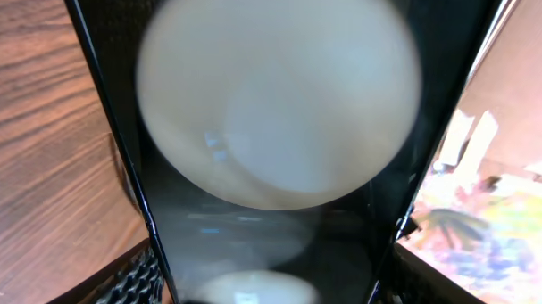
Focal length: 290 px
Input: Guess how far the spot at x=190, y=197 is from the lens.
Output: The camera is 7.3 centimeters from the spot at x=190, y=197.
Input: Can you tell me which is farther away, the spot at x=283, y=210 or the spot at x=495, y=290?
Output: The spot at x=495, y=290 is further.
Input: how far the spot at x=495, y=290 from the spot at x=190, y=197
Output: Looks like 154.1 centimeters.
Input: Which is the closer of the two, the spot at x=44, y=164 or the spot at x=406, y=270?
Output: That would be the spot at x=406, y=270.
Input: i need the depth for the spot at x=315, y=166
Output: I'd estimate 7.0 centimeters.
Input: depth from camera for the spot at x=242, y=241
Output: About 8.2 centimeters from the camera.
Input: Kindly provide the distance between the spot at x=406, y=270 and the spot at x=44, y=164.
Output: About 17.1 centimeters.
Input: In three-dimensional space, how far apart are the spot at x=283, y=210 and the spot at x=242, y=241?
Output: roughly 1.6 centimeters
